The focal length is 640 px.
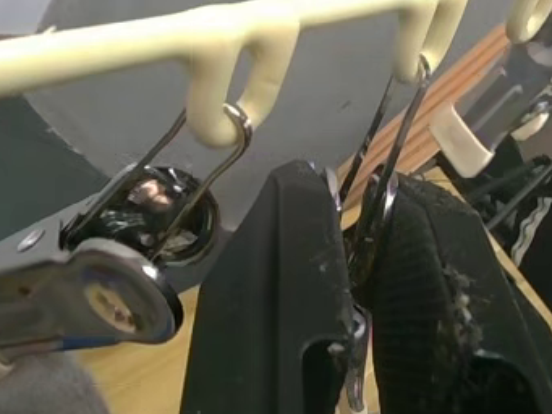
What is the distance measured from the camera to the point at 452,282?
0.234ft

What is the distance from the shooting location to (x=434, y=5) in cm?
9.8

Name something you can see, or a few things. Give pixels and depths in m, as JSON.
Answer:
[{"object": "metal clip", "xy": [369, 233], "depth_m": 0.090}]

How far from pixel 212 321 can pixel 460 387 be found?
1.04 inches

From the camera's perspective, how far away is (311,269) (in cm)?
7.1

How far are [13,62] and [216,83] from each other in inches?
0.94

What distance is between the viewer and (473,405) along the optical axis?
0.066 m

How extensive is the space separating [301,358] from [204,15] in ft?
0.136

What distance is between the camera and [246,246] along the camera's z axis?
0.078 meters

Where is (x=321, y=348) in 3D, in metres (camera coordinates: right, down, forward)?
(0.004, 0.014, 0.064)

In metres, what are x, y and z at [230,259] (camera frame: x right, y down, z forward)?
(-0.006, 0.006, 0.078)

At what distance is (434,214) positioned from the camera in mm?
82

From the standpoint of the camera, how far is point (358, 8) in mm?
91

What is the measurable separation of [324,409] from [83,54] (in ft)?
0.147

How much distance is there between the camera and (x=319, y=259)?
0.237 ft
